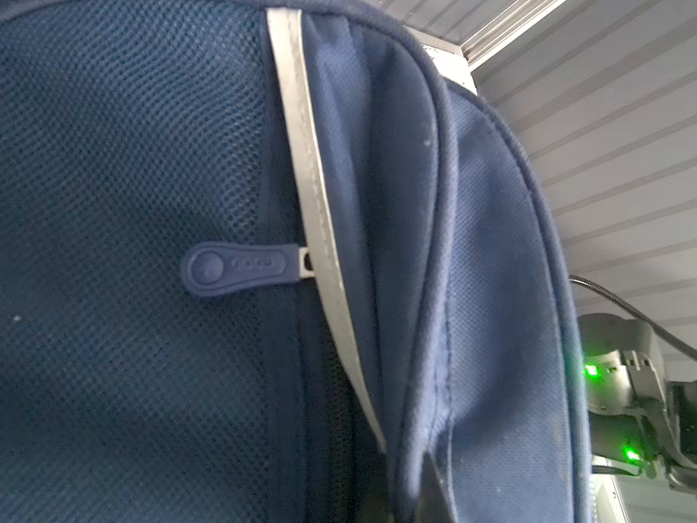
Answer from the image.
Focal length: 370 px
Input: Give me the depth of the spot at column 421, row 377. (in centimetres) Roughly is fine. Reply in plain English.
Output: The camera sees the spot at column 421, row 377 at a depth of 8cm.
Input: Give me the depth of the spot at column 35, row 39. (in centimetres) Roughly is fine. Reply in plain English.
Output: The camera sees the spot at column 35, row 39 at a depth of 12cm.
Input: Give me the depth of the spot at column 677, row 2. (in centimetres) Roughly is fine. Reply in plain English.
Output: The camera sees the spot at column 677, row 2 at a depth of 47cm.
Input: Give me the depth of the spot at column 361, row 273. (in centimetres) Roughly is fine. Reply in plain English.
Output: The camera sees the spot at column 361, row 273 at a depth of 10cm.
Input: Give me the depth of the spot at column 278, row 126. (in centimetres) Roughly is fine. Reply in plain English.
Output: The camera sees the spot at column 278, row 126 at a depth of 11cm.
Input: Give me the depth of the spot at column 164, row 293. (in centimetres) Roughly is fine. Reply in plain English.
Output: The camera sees the spot at column 164, row 293 at a depth of 11cm.
